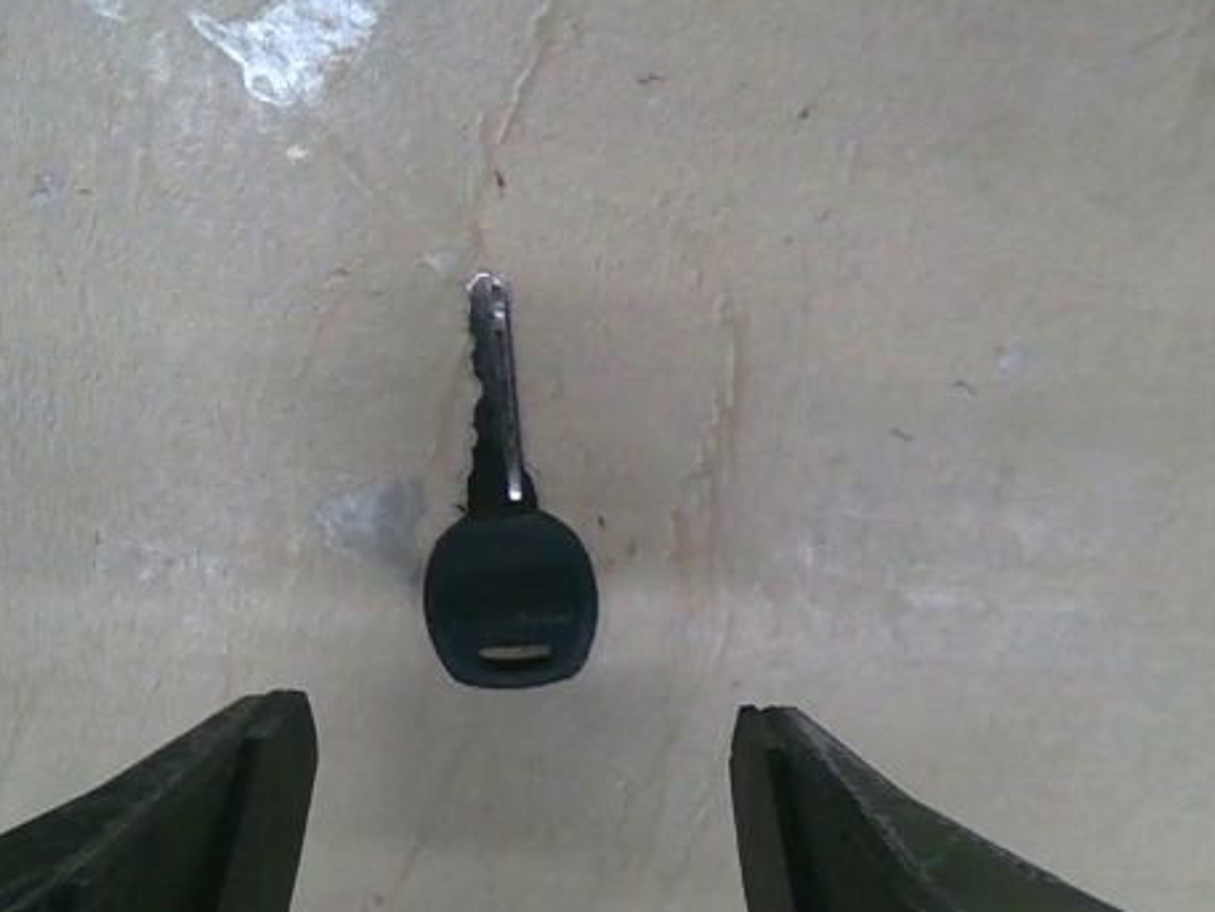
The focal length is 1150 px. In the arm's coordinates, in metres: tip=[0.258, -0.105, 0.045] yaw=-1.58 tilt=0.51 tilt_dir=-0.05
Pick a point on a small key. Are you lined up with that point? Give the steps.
Small key: pixel (511, 567)
Where the gripper would land: (525, 624)
Gap right in the picture ≈ -0.002 m
Gap up in the picture ≈ 0.009 m
Picture right, in the arm's axes = (cos(yaw), sin(yaw)) = (cos(-1.58), sin(-1.58)) = (-0.009, -1.000)
Picture up, in the arm's axes = (-sin(yaw), cos(yaw)) = (1.000, -0.009)
Move = gap right × picture right + gap up × picture up = -0.002 × (-0.009, -1.000) + 0.009 × (1.000, -0.009) = (0.009, 0.002) m
New position = tip + move = (0.258, -0.105) + (0.009, 0.002) = (0.267, -0.103) m
Length of the move = √(0.009² + 0.002²) = 0.009 m
Lined up (within 0.02 m)? 0.009 < 0.02, so yes
